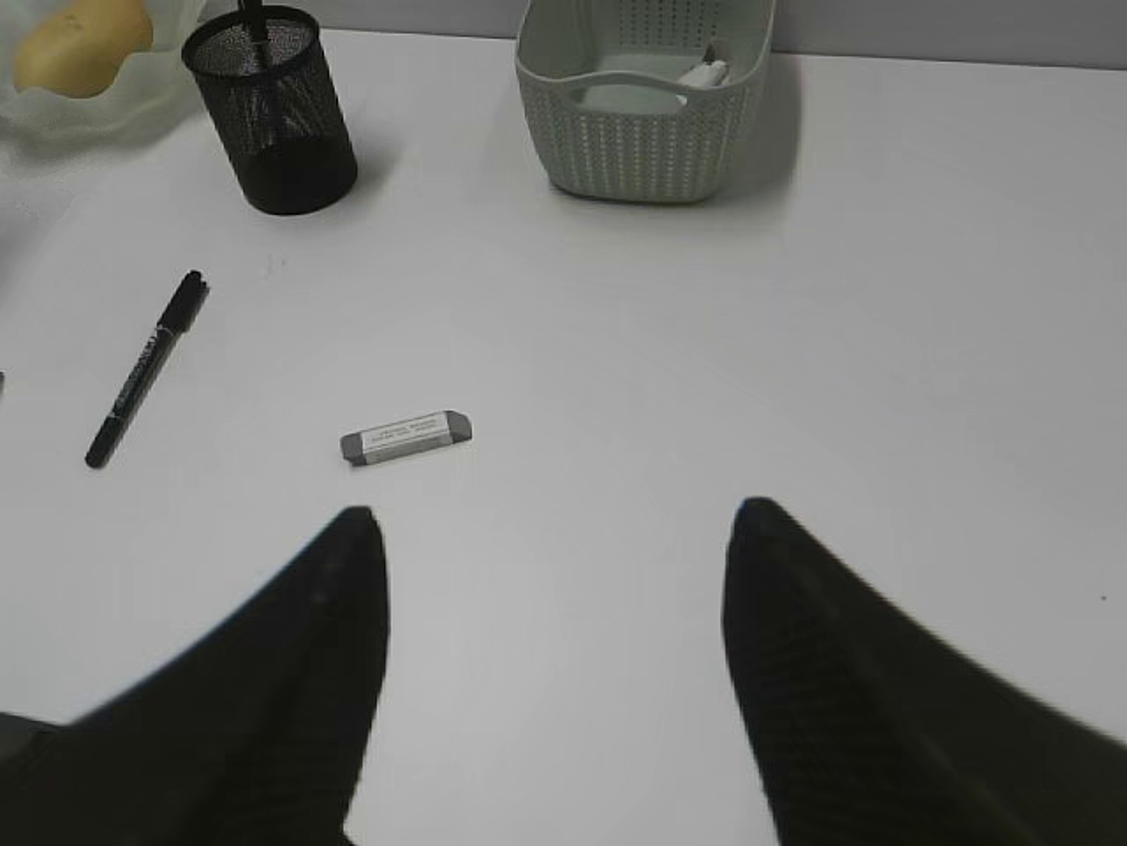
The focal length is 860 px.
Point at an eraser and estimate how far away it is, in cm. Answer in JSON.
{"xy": [412, 436], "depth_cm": 43.3}
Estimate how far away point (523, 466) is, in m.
0.43
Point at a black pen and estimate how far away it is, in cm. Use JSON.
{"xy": [189, 295], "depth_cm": 51.3}
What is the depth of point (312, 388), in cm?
47.1
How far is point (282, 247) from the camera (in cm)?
54.8
